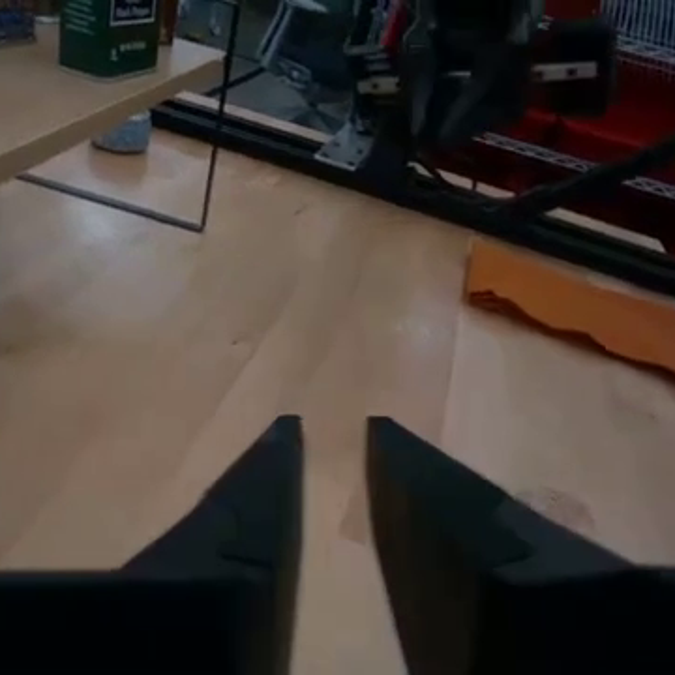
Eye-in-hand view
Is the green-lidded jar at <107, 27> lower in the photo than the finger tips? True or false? False.
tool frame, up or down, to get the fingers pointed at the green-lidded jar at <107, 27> Up.
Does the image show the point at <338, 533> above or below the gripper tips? Below.
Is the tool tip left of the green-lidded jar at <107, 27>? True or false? False.
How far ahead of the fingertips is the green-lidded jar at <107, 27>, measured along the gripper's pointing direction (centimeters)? About 24.0 centimeters.
